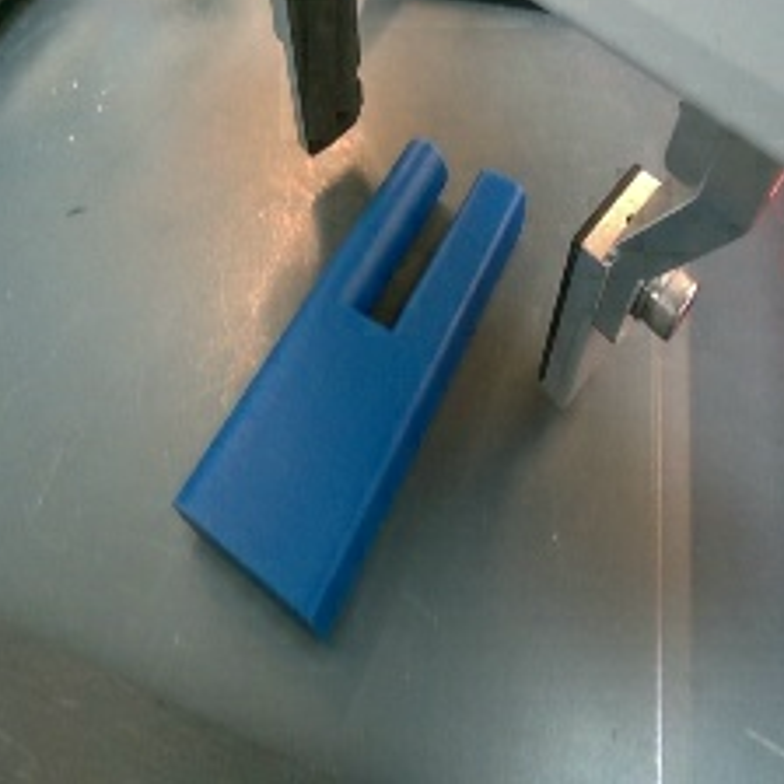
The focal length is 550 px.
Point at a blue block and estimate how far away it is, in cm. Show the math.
Pixel: (302, 474)
Opposite edges: (281, 340), (431, 415)
Span in pixels = √((431 - 281)² + (415 - 340)²) = 168 px
Actual span ≈ 3.8 cm
Distance = focal length × actual span / span in pixels = 550 × 3.8 / 168 = 12.4 cm
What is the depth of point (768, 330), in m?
0.145
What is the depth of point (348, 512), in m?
0.110
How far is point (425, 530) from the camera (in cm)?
12.4
